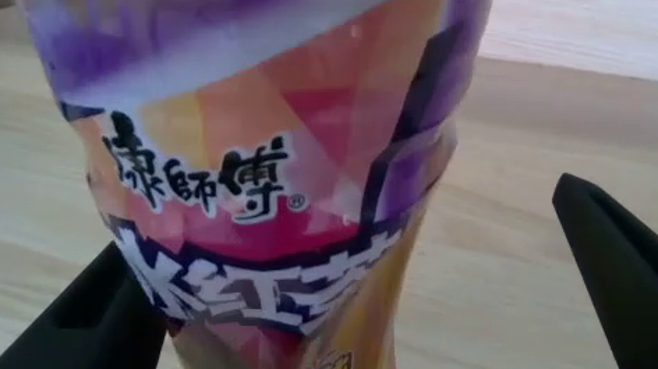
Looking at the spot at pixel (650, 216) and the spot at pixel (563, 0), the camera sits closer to the spot at pixel (650, 216).
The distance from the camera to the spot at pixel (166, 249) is 6 cm.
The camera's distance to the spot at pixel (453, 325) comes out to 20 cm.
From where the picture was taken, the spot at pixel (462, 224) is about 26 cm away.
